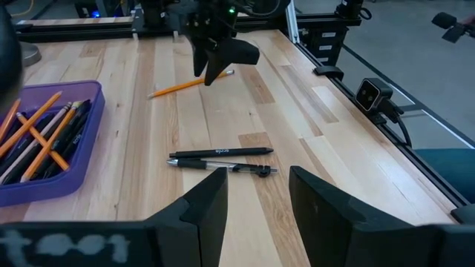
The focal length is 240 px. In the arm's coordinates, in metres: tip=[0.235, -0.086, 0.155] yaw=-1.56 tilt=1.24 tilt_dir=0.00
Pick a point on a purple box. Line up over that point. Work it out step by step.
Purple box: pixel (56, 186)
Spot straight below the gripper: below the picture
Offset right in the picture ≈ -0.209 m
Offset up in the picture ≈ 0.097 m
Picture right, in the arm's axes = (cos(yaw), sin(yaw)) = (cos(-1.56), sin(-1.56)) = (0.011, -1.000)
Picture up, in the arm's axes = (-sin(yaw), cos(yaw)) = (1.000, 0.011)
Move = offset right × picture right + offset up × picture up = -0.209 × (0.011, -1.000) + 0.097 × (1.000, 0.011) = (0.095, 0.210) m
Goal = tip + move = (0.235, -0.086) + (0.095, 0.210) = (0.330, 0.124) m
Distance to move = √(0.095² + 0.210²) = 0.230 m
Lined up before moving (within 0.02 m)? 0.230 ≥ 0.02, so no
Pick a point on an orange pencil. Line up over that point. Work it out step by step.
Orange pencil: pixel (180, 85)
Spot straight below the gripper: below the picture
Offset right in the picture ≈ -0.119 m
Offset up in the picture ≈ 0.351 m
Picture right, in the arm's axes = (cos(yaw), sin(yaw)) = (cos(-1.56), sin(-1.56)) = (0.011, -1.000)
Picture up, in the arm's axes = (-sin(yaw), cos(yaw)) = (1.000, 0.011)
Move = offset right × picture right + offset up × picture up = -0.119 × (0.011, -1.000) + 0.351 × (1.000, 0.011) = (0.350, 0.123) m
Goal = tip + move = (0.235, -0.086) + (0.350, 0.123) = (0.585, 0.037) m
Distance to move = √(0.350² + 0.123²) = 0.371 m
Lined up before moving (within 0.02 m)? 0.371 ≥ 0.02, so no
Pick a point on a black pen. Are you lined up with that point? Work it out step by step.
Black pen: pixel (263, 170)
Spot straight below the gripper: below the picture
Offset right in the picture ≈ 0.028 m
Offset up in the picture ≈ 0.143 m
Picture right, in the arm's axes = (cos(yaw), sin(yaw)) = (cos(-1.56), sin(-1.56)) = (0.011, -1.000)
Picture up, in the arm's axes = (-sin(yaw), cos(yaw)) = (1.000, 0.011)
Move = offset right × picture right + offset up × picture up = 0.028 × (0.011, -1.000) + 0.143 × (1.000, 0.011) = (0.143, -0.026) m
Goal = tip + move = (0.235, -0.086) + (0.143, -0.026) = (0.378, -0.112) m
Distance to move = √(0.143² + (-0.026)²) = 0.145 m
Lined up (within 0.02 m)? 0.145 ≥ 0.02, so no
